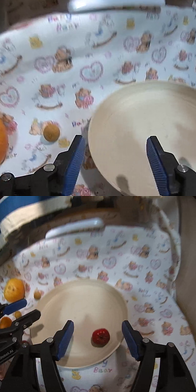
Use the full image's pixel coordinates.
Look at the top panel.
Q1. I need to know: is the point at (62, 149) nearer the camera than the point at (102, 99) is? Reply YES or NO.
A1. YES

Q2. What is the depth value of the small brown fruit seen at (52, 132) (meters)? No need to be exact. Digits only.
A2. 0.19

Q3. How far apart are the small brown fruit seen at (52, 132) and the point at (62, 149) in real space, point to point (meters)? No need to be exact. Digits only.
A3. 0.03

